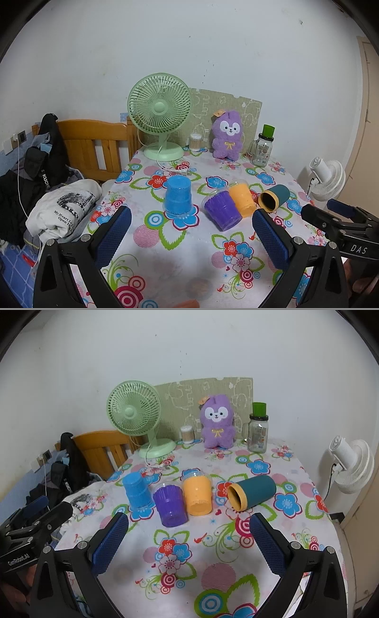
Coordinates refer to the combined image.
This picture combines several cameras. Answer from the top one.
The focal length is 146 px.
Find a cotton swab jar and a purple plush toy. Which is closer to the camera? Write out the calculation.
Cotton swab jar: pixel (195, 142), depth ≈ 67.1 cm
Purple plush toy: pixel (227, 137), depth ≈ 60.5 cm
Depths: 60.5 < 67.1
Closer to the camera: purple plush toy
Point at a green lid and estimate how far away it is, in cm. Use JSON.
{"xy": [268, 131], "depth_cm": 54.8}
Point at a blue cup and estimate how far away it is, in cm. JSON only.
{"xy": [177, 199], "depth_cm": 31.5}
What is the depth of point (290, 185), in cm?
50.3
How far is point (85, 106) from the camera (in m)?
0.596
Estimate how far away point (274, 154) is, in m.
0.746
